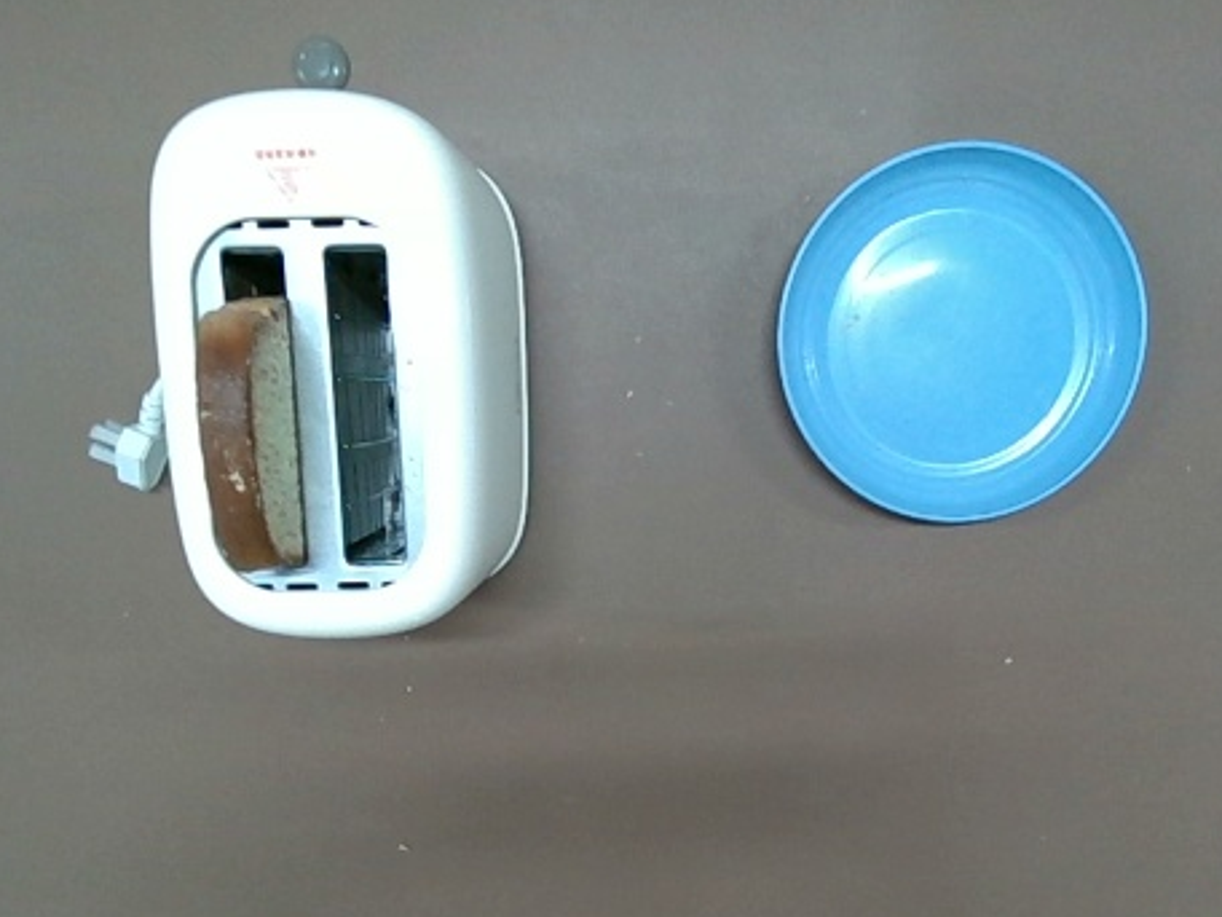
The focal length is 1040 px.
The depth of the round blue plate @ (966, 304) relative to the slice, from the camera's perspective: farther.
In the frame, the round blue plate @ (966, 304) relative to the white toaster is on the right.
If the round blue plate @ (966, 304) were picked up and set down at the slice, it would have traveled across the image to the left.
Vertical direction of the white toaster from the slice in the frame: up
